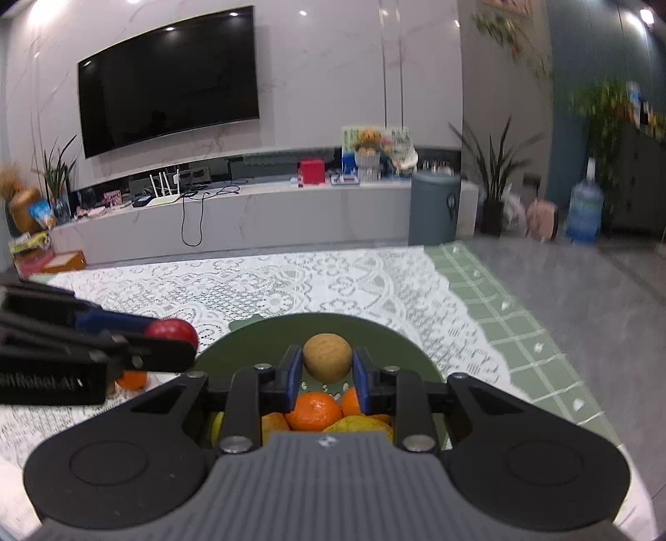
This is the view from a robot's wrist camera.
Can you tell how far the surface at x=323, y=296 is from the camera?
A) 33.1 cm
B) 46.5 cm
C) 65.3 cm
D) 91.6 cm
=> B
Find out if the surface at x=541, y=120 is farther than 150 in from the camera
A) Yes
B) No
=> B
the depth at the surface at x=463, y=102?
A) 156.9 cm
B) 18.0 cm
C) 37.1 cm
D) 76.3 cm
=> A
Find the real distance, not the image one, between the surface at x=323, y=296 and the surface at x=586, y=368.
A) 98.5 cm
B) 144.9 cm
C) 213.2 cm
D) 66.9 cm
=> A
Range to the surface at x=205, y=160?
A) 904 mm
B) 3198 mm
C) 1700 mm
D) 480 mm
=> C
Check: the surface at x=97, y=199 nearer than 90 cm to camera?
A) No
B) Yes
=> A
